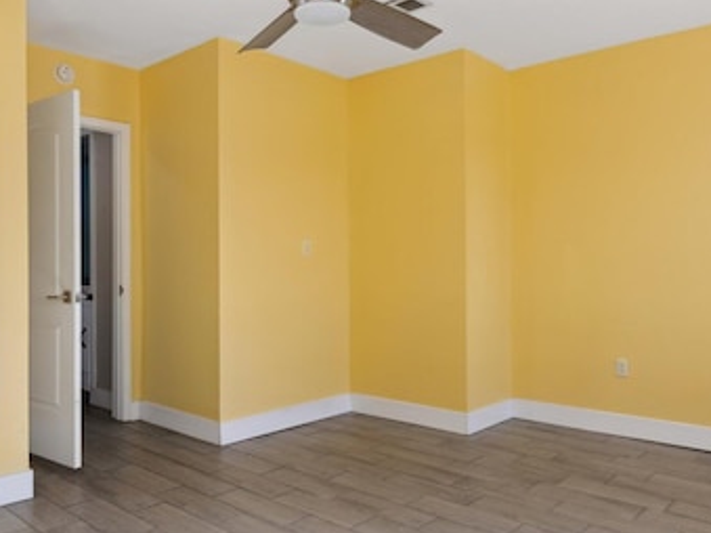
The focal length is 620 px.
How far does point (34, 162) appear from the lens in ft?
11.9

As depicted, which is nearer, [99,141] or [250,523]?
[250,523]

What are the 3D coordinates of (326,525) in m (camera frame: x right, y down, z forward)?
(-0.14, 1.19, 2.86)

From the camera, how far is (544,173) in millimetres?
4751

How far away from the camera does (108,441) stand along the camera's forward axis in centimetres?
407

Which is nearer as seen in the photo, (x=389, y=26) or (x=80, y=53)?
(x=389, y=26)

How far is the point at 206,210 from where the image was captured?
4.19 meters

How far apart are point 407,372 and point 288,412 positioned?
95 centimetres

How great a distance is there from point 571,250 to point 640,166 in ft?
2.40

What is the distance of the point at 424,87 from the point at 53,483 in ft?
11.6

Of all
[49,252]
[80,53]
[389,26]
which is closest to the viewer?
[389,26]

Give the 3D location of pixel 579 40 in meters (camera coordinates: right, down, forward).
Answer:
(1.50, -1.52, 4.28)

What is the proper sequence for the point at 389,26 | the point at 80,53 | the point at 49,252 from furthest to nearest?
the point at 80,53 → the point at 49,252 → the point at 389,26

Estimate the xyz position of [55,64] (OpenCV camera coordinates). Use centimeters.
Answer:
(-207, -139, 417)

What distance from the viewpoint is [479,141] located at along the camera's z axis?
179 inches

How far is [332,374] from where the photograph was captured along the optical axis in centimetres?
496

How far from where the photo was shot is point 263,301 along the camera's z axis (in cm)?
440

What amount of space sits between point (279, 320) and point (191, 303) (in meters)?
0.65

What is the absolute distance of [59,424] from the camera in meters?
3.53

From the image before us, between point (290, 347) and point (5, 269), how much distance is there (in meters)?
2.12

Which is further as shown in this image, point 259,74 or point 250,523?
point 259,74

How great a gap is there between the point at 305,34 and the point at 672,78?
2.41 meters

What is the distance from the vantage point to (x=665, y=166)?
4227mm
